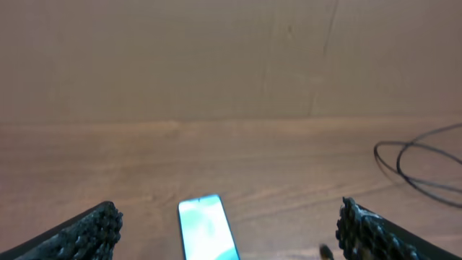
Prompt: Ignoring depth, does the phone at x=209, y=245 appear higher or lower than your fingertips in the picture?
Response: lower

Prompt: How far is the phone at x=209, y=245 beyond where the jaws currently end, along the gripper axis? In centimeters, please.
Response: 16.5

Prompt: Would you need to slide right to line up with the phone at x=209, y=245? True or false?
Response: false

